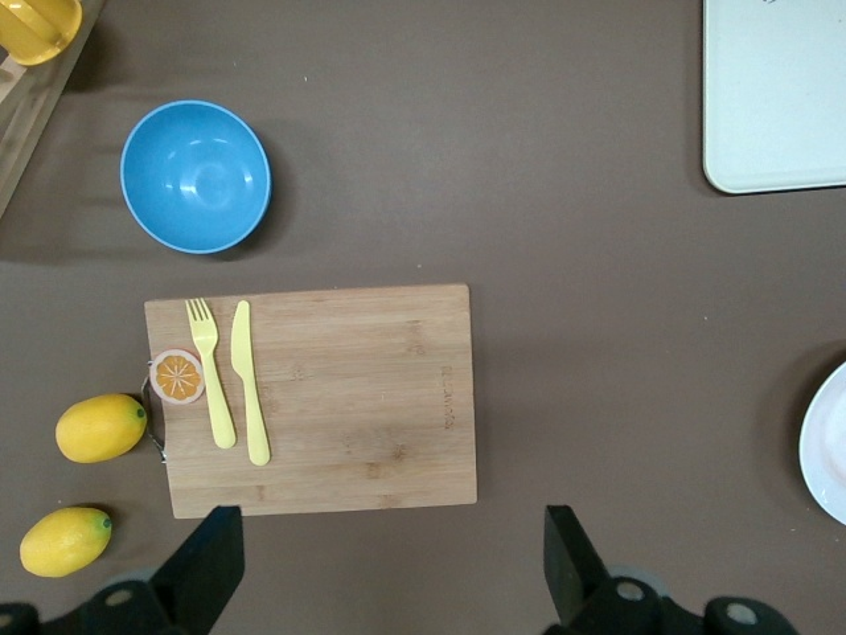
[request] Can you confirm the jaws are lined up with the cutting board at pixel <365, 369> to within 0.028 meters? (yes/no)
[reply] No
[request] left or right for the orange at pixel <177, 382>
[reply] Hmm, left.
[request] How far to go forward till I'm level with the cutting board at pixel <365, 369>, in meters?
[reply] 0.365 meters ahead.
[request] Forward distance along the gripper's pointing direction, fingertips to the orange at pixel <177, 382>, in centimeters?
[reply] Around 35.9 centimeters forward.
